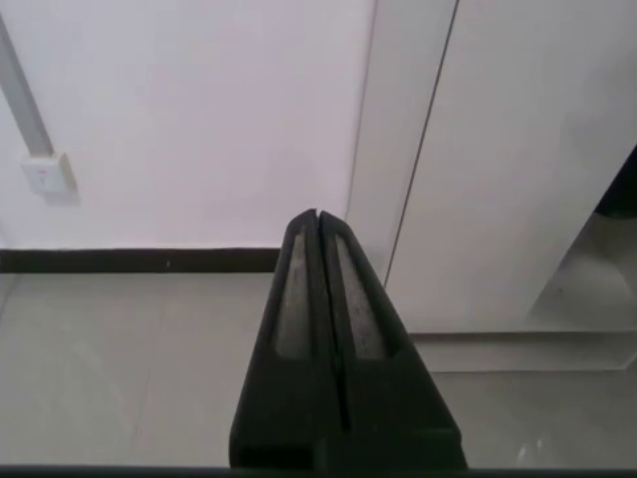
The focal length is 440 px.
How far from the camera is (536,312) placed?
0.735 metres

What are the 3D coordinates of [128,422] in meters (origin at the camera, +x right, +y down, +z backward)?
(-0.300, 0.289, -0.651)

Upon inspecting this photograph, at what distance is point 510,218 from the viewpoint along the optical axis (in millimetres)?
539

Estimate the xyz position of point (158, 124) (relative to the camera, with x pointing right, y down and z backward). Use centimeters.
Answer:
(-25.4, -18.2, -66.7)

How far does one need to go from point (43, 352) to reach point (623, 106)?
2.915ft

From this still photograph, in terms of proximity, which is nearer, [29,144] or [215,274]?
[29,144]

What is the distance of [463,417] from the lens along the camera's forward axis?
2.387 feet

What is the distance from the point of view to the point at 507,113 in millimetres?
442

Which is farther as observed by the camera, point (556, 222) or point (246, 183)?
point (246, 183)

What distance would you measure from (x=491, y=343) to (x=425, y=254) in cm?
34.7

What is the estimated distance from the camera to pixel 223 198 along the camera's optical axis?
0.766m

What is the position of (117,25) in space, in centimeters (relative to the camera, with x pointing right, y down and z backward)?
(-27.8, -29.4, -57.5)

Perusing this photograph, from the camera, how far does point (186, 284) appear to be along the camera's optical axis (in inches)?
33.21

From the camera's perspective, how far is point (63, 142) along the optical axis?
2.178ft

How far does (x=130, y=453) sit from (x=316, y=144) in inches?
22.13

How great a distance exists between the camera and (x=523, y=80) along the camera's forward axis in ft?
1.382

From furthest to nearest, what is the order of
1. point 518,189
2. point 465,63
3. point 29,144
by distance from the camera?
1. point 29,144
2. point 518,189
3. point 465,63

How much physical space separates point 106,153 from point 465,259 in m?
0.573

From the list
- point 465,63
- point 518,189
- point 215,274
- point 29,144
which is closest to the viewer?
point 465,63

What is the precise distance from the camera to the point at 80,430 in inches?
24.97

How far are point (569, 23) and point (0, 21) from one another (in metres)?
0.673

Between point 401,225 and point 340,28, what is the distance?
11.84 inches
